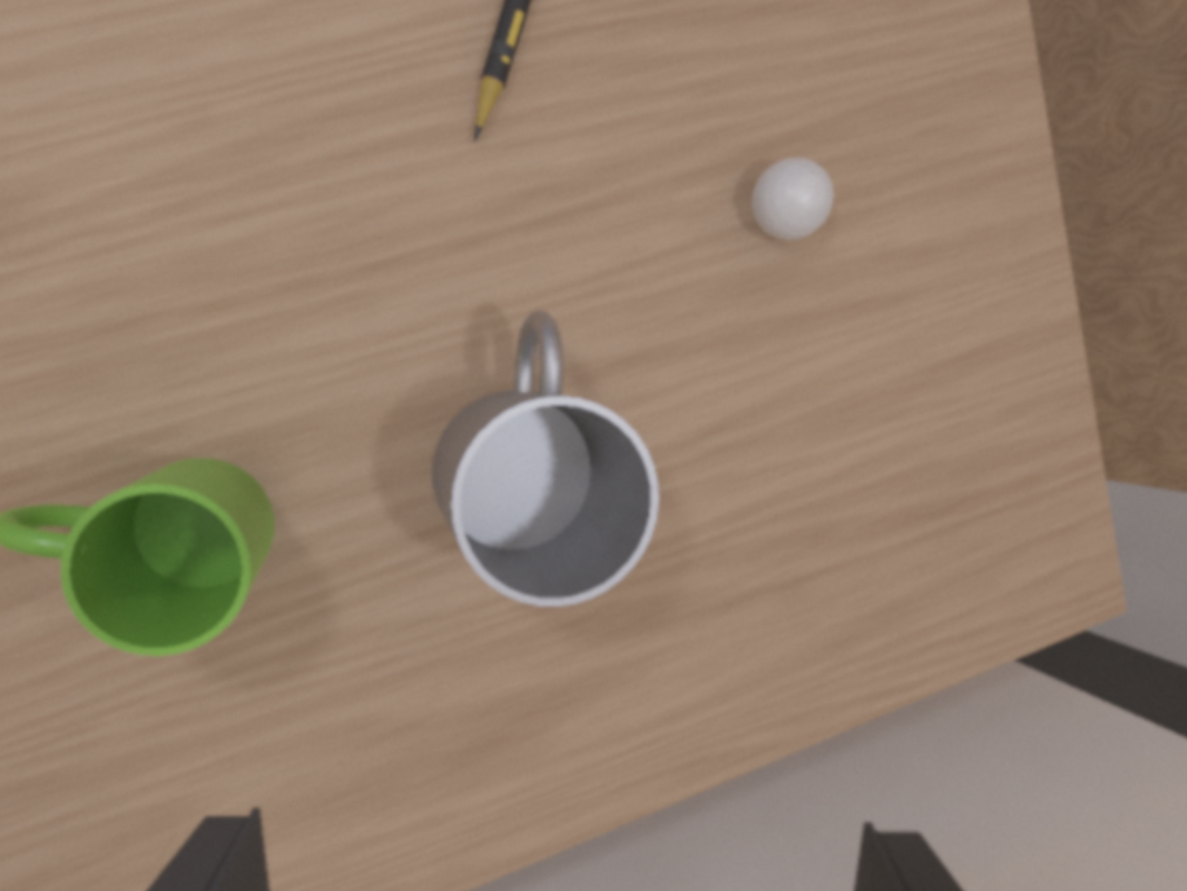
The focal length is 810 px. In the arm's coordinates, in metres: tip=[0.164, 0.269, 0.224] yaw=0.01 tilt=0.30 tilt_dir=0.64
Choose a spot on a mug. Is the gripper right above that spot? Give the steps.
Mug: pixel (544, 483)
Going straight down, the gripper lands at: (415, 500)
Gap right in the image ≈ 0.066 m
Gap up in the image ≈ 0.008 m
Image right, in the arm's axes = (cos(yaw), sin(yaw)) = (cos(0.01), sin(0.01)) = (1.000, 0.010)
Image up, in the arm's axes = (-sin(yaw), cos(yaw)) = (-0.010, 1.000)
Move = gap right × image right + gap up × image up = 0.066 × (1.000, 0.010) + 0.008 × (-0.010, 1.000) = (0.066, 0.009) m
New position = tip + move = (0.164, 0.269) + (0.066, 0.009) = (0.230, 0.278) m
Distance to move = √(0.066² + 0.009²) = 0.067 m
Lined up (within 0.02 m)? 0.067 ≥ 0.02, so no
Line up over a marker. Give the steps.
Marker: pixel (506, 38)
Going straight down, the gripper lands at: (415, 500)
Gap right in the image ≈ 0.044 m
Gap up in the image ≈ 0.222 m
Image right, in the arm's axes = (cos(yaw), sin(yaw)) = (cos(0.01), sin(0.01)) = (1.000, 0.010)
Image up, in the arm's axes = (-sin(yaw), cos(yaw)) = (-0.010, 1.000)
Move = gap right × image right + gap up × image up = 0.044 × (1.000, 0.010) + 0.222 × (-0.010, 1.000) = (0.042, 0.222) m
New position = tip + move = (0.164, 0.269) + (0.042, 0.222) = (0.206, 0.491) m
Distance to move = √(0.042² + 0.222²) = 0.226 m
Lined up already (within 0.02 m)? 0.226 ≥ 0.02, so no
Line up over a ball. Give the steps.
Ball: pixel (791, 198)
Going straight down, the gripper lands at: (415, 500)
Gap right in the image ≈ 0.183 m
Gap up in the image ≈ 0.151 m
Image right, in the arm's axes = (cos(yaw), sin(yaw)) = (cos(0.01), sin(0.01)) = (1.000, 0.010)
Image up, in the arm's axes = (-sin(yaw), cos(yaw)) = (-0.010, 1.000)
Move = gap right × image right + gap up × image up = 0.183 × (1.000, 0.010) + 0.151 × (-0.010, 1.000) = (0.181, 0.153) m
New position = tip + move = (0.164, 0.269) + (0.181, 0.153) = (0.345, 0.422) m
Distance to move = √(0.181² + 0.153²) = 0.237 m
Lined up already (within 0.02 m)? 0.237 ≥ 0.02, so no
